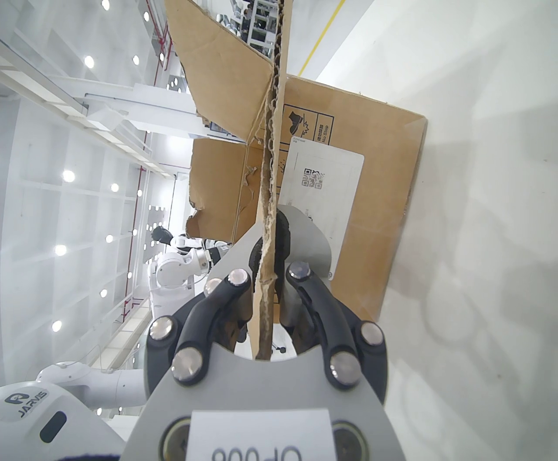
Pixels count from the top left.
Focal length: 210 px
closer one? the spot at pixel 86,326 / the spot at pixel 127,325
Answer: spot at pixel 86,326
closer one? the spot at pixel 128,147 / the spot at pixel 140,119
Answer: spot at pixel 140,119
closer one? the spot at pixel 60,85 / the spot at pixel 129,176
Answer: spot at pixel 60,85
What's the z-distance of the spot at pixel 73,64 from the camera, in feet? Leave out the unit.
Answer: 15.2
